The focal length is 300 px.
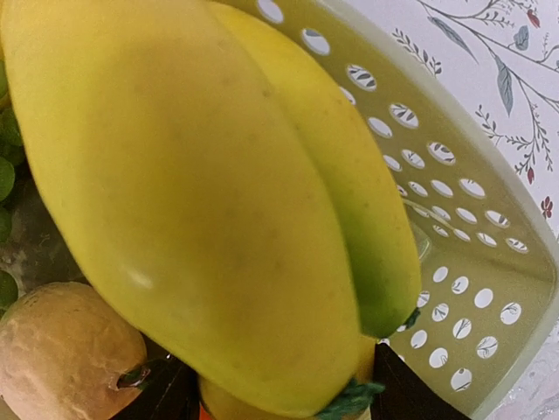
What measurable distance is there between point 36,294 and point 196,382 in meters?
0.075

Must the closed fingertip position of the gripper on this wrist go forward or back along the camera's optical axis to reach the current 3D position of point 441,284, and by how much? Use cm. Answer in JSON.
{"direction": "forward", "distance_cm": 2.6}

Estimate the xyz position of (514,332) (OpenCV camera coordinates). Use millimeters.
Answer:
(78, 41, 73)

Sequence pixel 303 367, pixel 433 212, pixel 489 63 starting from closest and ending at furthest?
pixel 303 367
pixel 433 212
pixel 489 63

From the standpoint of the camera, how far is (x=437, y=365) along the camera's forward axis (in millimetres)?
93

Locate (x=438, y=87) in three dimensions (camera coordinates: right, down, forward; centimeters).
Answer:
(3.6, -2.8, 5.8)

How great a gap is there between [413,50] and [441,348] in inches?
5.88

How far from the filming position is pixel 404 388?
64 millimetres

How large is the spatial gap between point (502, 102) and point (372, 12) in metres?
0.099

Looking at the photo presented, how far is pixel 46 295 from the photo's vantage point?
0.090 metres

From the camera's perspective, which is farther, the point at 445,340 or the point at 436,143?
the point at 445,340

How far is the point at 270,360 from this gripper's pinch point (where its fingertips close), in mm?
44

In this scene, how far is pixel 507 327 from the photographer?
0.076 meters

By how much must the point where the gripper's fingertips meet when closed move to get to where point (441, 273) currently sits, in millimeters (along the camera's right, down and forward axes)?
(74, -22, 30)

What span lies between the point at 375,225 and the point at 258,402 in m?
0.050

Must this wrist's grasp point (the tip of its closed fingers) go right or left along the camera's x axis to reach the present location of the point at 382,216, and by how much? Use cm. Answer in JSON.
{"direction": "right", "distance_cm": 2.1}

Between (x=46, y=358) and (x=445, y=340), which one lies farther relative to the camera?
(x=445, y=340)

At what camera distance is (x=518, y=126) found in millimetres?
147

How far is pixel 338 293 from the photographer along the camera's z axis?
0.197 ft

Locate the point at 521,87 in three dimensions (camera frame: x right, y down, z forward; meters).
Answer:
(0.164, -0.082, 0.145)

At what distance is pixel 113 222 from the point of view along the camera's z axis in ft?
0.145

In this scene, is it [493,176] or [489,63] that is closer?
[493,176]

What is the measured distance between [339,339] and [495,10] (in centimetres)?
23.1

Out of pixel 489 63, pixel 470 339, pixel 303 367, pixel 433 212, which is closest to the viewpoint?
pixel 303 367

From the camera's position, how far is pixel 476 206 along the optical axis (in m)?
0.080

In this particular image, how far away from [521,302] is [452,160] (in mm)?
58

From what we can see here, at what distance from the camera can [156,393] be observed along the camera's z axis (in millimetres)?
64
